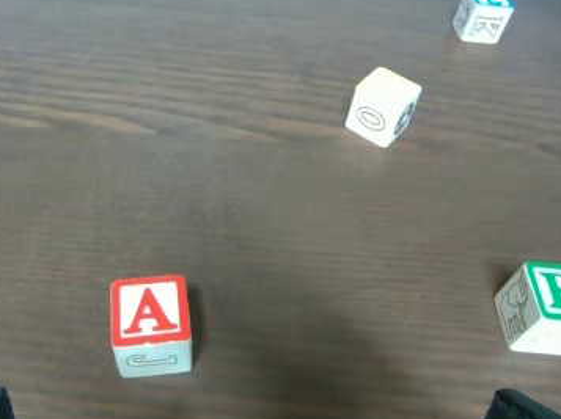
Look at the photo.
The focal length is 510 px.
Query: Sweeping the gripper from the image's right edge toward its left edge, which object does it meet first, the cube located at [385, 99] or the block located at [549, 305]?
Result: the block
Query: If a tool sweeps the cube located at [385, 99] rightward in the camera image, does the cube located at [385, 99] get closer to the block located at [549, 305]?
Result: yes
Query: Tearing strips off a print of this image starting at its bottom, which of the block located at [549, 305] or the cube located at [385, 99] is torn away first?
Result: the block
